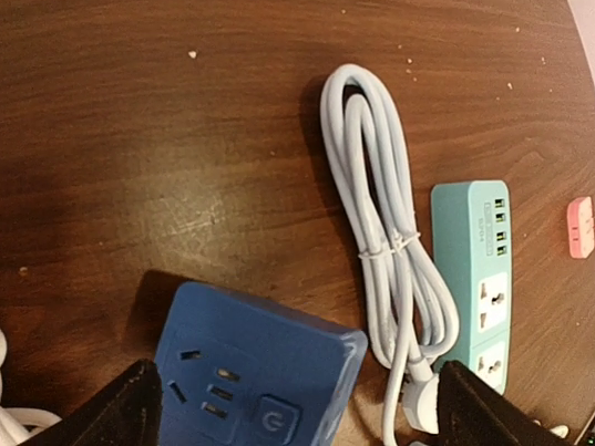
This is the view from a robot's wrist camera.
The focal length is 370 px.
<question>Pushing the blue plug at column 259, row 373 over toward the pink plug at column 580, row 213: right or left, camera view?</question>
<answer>Right</answer>
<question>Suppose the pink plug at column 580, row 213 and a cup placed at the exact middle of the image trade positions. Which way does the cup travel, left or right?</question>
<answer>Right</answer>
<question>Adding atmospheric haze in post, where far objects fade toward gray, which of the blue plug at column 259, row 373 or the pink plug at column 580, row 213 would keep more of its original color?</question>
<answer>The blue plug</answer>
